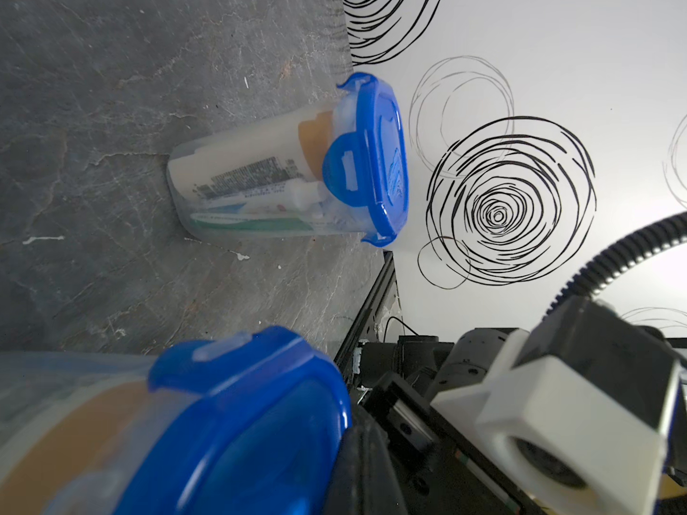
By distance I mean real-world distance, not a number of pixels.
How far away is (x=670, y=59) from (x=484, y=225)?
35.8 cm

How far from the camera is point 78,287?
16.9 cm

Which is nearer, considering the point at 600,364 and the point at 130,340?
the point at 600,364

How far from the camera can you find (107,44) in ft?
0.610

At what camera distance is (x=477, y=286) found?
2.305 feet

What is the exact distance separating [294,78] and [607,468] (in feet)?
1.336

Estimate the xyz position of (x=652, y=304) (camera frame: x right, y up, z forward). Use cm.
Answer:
(60.4, -8.6, 59.6)

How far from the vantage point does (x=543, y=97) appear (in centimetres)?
53.3

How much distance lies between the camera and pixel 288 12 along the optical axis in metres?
0.371

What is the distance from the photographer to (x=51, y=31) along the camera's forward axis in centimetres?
16.2

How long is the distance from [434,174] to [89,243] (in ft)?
1.918

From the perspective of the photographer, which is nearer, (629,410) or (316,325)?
(629,410)

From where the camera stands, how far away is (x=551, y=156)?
56.1 centimetres

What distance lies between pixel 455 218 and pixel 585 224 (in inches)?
9.33

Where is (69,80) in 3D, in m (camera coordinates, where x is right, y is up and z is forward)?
(-0.139, 0.085, 0.168)

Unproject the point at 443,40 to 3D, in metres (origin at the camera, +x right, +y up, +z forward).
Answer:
(0.178, 0.361, 0.553)

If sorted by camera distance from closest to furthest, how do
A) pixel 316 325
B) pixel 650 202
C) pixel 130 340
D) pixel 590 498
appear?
pixel 590 498, pixel 130 340, pixel 316 325, pixel 650 202

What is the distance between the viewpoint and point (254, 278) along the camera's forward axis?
0.294 m

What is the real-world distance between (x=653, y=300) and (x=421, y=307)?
451 mm

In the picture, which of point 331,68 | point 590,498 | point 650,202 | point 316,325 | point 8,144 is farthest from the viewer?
point 650,202

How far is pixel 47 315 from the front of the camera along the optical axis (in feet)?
0.513

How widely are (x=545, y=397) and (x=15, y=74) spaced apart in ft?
0.775

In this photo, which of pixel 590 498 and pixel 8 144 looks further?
pixel 8 144
